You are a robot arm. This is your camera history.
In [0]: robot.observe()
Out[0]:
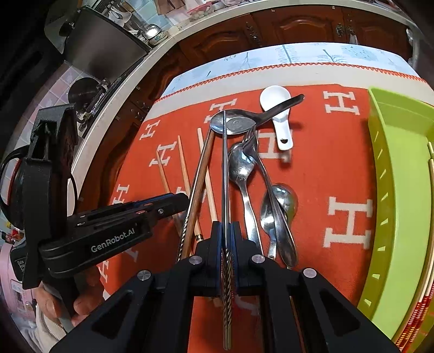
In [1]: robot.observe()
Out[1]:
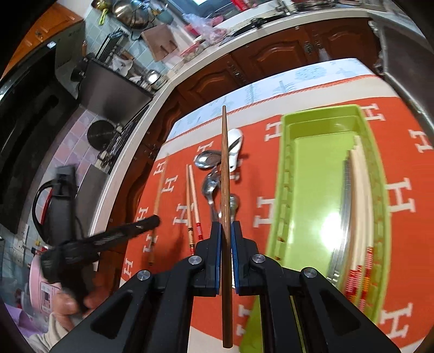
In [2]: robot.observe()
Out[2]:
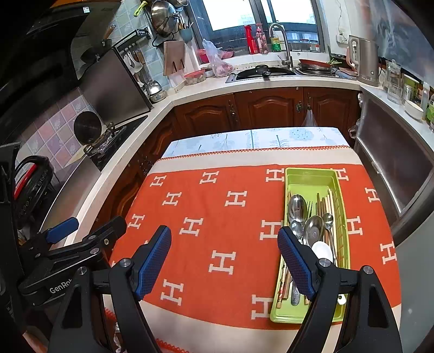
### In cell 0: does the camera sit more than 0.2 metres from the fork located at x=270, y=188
Nope

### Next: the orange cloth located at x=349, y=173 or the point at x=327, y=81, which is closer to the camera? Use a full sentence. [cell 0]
Comparing the orange cloth located at x=349, y=173 with the point at x=327, y=81, the nearer to the camera is the orange cloth located at x=349, y=173.

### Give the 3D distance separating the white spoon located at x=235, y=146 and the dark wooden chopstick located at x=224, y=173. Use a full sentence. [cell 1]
Taking depth into account, the white spoon located at x=235, y=146 and the dark wooden chopstick located at x=224, y=173 are 0.164 metres apart.

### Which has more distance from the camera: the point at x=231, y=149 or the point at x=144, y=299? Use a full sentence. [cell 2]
Out of the point at x=144, y=299 and the point at x=231, y=149, the one further from the camera is the point at x=231, y=149.

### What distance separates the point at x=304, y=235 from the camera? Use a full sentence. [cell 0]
The distance from the camera to the point at x=304, y=235 comes out to 0.127 metres.

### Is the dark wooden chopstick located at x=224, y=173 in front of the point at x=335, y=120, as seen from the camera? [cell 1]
Yep

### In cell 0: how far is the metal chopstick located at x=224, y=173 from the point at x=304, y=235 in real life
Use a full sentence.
The distance from the point at x=304, y=235 to the metal chopstick located at x=224, y=173 is 0.090 metres.

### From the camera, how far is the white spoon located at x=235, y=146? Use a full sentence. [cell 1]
Relative to the camera, the white spoon located at x=235, y=146 sits at a depth of 0.297 metres.

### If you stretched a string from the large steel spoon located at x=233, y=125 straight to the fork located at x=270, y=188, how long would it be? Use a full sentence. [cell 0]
The straight-line distance between the large steel spoon located at x=233, y=125 and the fork located at x=270, y=188 is 0.101 metres.

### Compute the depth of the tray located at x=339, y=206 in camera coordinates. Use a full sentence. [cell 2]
The tray located at x=339, y=206 lies at roughly 0.270 metres from the camera.

